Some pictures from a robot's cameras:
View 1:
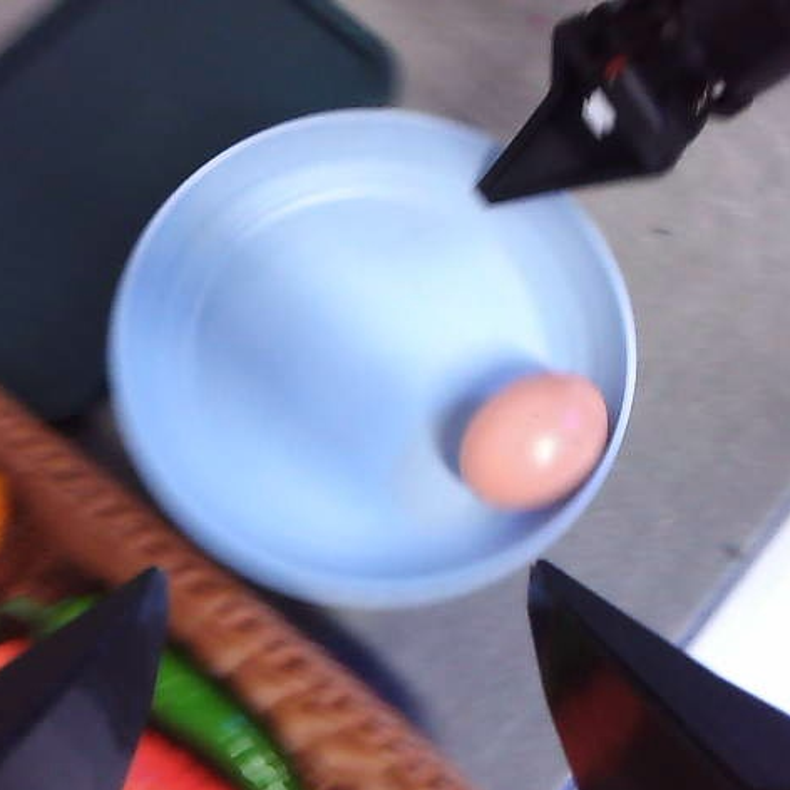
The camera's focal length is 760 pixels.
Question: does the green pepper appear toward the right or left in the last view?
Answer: left

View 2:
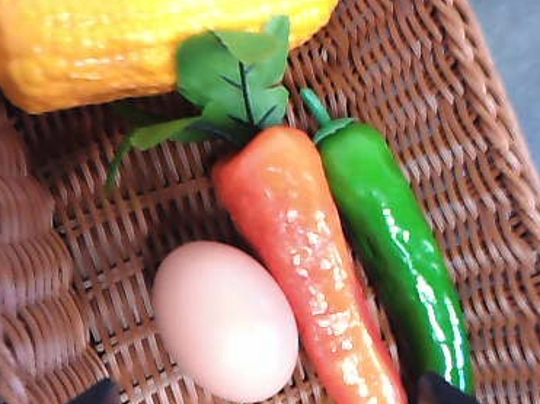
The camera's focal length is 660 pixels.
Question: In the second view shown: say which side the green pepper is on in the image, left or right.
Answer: right

